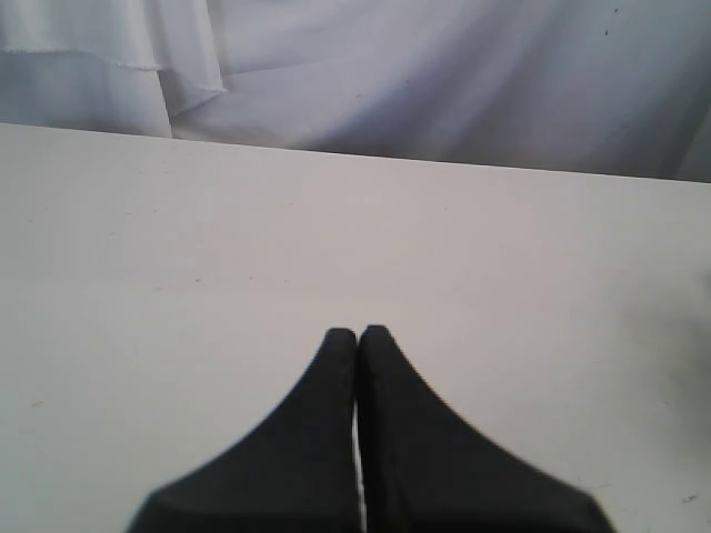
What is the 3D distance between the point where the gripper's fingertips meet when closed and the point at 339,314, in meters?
0.307

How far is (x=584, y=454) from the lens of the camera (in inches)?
13.01

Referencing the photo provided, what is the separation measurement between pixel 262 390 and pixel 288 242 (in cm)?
18.0

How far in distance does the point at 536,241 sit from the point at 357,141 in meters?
0.397

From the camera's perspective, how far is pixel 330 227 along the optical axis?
537 mm

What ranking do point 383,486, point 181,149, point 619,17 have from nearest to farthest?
1. point 383,486
2. point 181,149
3. point 619,17

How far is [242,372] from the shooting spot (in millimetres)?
371

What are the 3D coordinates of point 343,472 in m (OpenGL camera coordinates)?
(-0.001, -0.026, -0.063)

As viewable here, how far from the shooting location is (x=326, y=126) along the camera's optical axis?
2.787ft

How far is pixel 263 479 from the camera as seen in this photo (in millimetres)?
61

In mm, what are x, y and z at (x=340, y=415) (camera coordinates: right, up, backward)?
(-2, -25, -80)

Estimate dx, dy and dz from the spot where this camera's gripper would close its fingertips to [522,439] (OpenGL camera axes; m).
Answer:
(0.102, -0.089, -0.218)

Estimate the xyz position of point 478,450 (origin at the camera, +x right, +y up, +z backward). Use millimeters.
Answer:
(16, -26, -70)

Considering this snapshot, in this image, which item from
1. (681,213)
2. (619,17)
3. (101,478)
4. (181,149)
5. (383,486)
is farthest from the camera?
(619,17)

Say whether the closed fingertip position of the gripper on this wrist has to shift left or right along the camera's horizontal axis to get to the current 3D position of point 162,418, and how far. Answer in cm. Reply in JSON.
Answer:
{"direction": "left", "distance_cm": 11.9}

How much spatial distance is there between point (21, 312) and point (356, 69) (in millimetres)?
558

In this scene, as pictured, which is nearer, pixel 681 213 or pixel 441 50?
pixel 681 213

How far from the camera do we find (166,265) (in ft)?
1.539

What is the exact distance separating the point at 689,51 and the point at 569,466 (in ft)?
2.255

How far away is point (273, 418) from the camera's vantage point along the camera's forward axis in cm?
7.9

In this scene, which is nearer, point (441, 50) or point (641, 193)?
point (641, 193)

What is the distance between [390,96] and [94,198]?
443 mm

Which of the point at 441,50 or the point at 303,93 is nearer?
the point at 441,50

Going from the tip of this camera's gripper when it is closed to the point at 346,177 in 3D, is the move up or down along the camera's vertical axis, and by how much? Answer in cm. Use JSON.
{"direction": "up", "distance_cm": 10.7}

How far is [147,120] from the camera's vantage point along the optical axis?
810 mm

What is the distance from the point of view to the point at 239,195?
1.915 feet

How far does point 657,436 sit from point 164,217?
44.6cm
